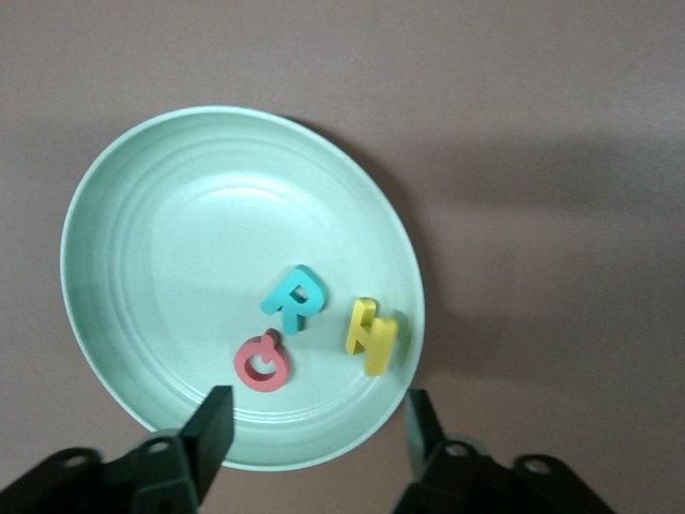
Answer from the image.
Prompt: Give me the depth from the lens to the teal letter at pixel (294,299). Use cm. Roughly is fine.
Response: Maybe 22 cm.

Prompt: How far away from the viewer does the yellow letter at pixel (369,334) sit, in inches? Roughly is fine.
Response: It's roughly 8 in from the lens.

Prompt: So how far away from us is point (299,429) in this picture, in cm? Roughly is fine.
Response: Its depth is about 24 cm.

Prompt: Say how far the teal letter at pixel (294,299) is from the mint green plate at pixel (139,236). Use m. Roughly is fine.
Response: That's roughly 0.10 m.

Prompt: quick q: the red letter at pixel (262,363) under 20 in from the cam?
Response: Yes.

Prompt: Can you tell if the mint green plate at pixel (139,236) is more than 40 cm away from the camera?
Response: No.

